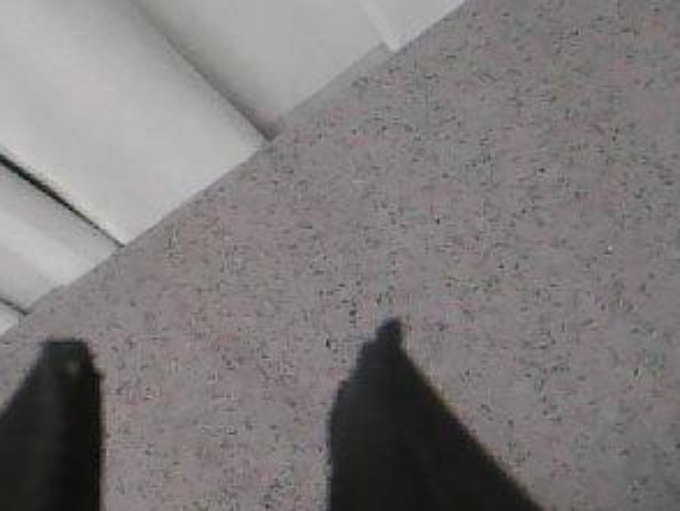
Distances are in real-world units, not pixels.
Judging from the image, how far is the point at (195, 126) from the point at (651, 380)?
About 26.4 centimetres.
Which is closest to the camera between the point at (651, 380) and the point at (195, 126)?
The point at (651, 380).
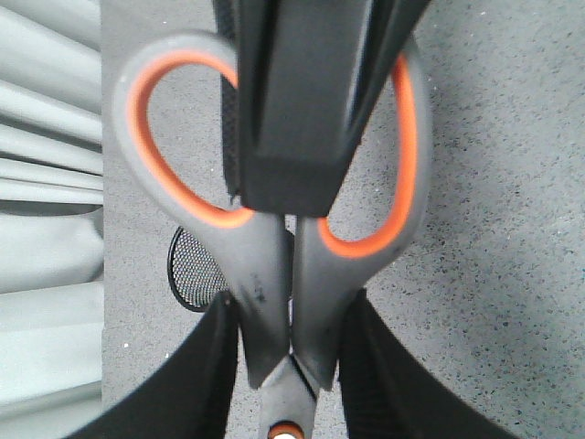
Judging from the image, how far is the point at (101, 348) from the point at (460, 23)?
About 55.2 centimetres.
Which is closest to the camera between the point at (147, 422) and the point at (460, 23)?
The point at (147, 422).
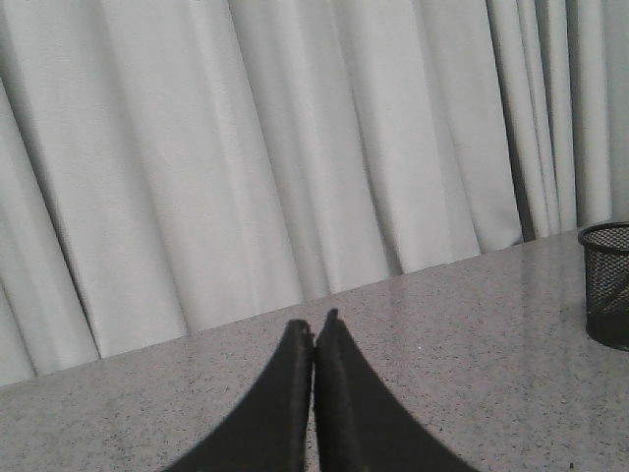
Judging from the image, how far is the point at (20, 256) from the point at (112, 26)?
About 28.4 centimetres.
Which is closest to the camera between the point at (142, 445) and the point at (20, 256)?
The point at (142, 445).
